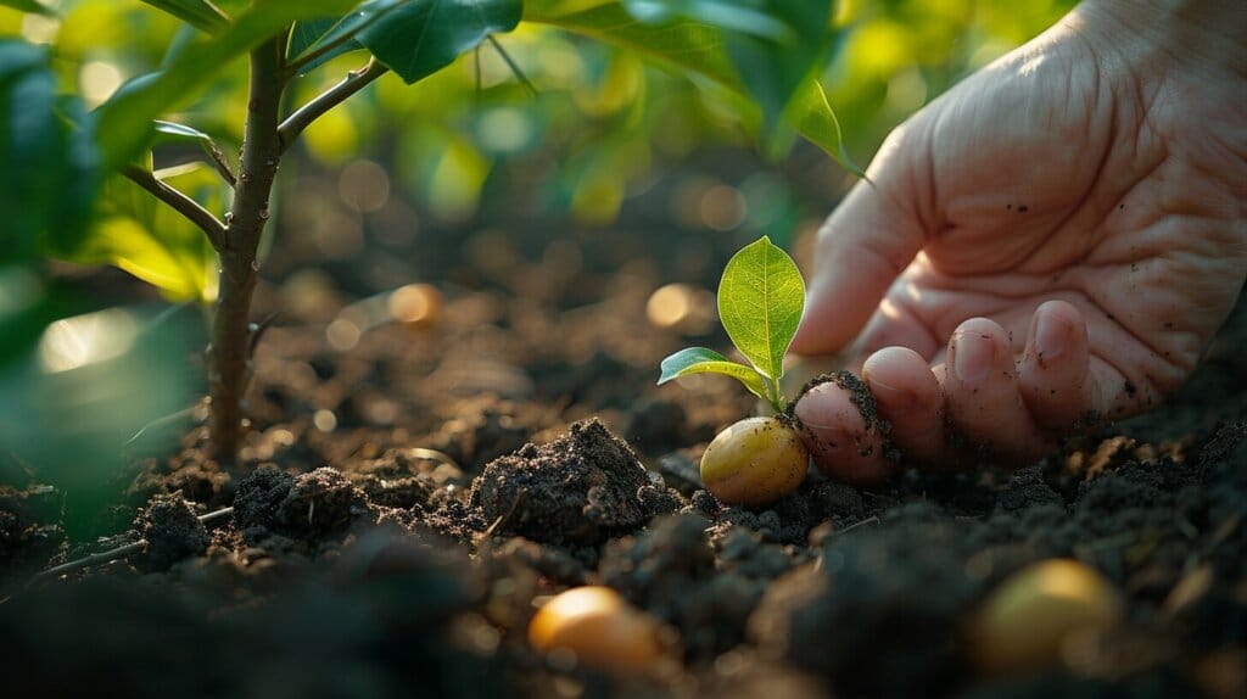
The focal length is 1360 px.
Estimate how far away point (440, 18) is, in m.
0.36
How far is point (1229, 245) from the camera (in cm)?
44.4
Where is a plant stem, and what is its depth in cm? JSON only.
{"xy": [246, 251], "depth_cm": 40.2}
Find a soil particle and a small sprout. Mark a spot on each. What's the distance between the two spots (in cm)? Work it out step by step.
Soil particle: at (566, 488), depth ≈ 37.3 cm
Small sprout: at (764, 345), depth ≈ 39.7 cm
Difference in the image plane ≈ 6.9 cm
Depth difference = 39.7 − 37.3 = 2.4 cm
Distance = √(difference in the image plane² + depth difference²) = √(6.9² + 2.4²) = 7.3 cm
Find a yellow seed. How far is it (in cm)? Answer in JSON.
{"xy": [1041, 614], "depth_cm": 27.1}
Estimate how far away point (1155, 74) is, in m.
0.45
